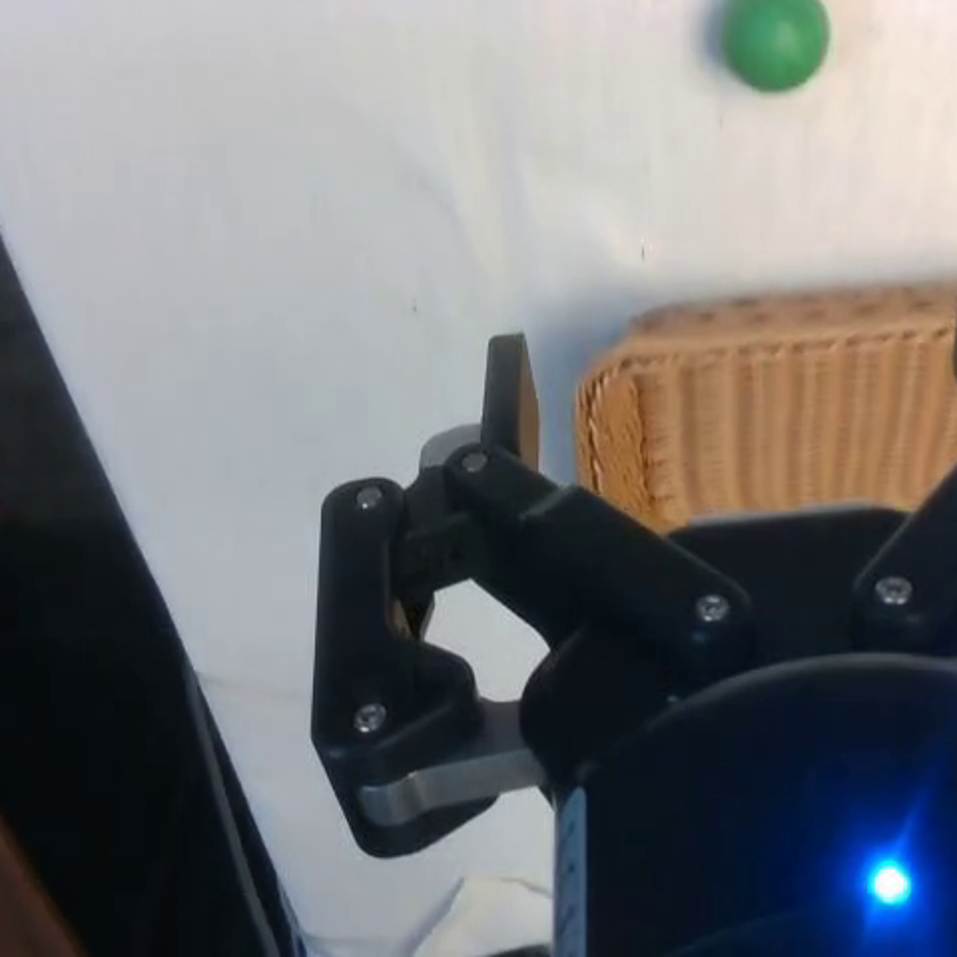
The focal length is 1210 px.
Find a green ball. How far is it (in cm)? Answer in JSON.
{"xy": [776, 38], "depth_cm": 46.8}
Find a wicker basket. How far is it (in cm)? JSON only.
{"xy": [766, 403], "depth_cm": 61.0}
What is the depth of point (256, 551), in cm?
68.5
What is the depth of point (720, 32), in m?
0.504
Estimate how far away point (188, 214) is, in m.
0.550
